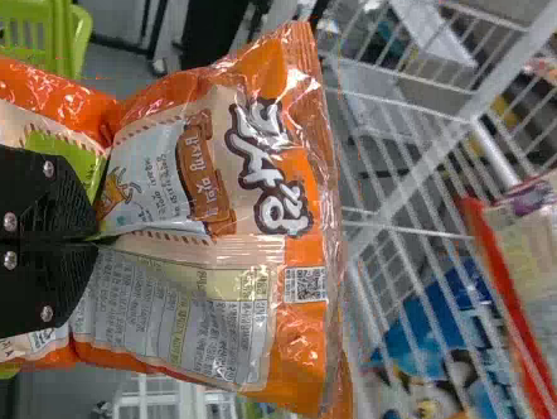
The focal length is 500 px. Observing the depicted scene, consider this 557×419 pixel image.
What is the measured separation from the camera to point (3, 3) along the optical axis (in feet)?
1.328

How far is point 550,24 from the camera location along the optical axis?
1.559 feet

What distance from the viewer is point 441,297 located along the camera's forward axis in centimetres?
45.7

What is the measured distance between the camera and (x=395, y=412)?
0.440m

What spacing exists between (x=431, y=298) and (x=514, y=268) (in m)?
0.125

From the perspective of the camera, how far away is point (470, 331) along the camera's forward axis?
1.388 feet

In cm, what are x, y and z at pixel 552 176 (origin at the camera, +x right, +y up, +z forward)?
(19.3, 2.3, 35.6)

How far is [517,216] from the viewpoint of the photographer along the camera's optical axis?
36.0 centimetres

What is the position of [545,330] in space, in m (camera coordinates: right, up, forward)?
(0.176, -0.080, 0.327)

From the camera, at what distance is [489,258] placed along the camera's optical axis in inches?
14.65

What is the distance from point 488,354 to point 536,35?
0.301 m

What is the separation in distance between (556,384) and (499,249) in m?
0.098

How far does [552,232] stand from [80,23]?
426 millimetres

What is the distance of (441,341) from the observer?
42.5 cm

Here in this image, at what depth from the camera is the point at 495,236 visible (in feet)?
1.215

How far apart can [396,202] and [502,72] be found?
19.8cm

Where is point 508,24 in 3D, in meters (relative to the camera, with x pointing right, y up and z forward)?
(0.209, 0.168, 0.465)
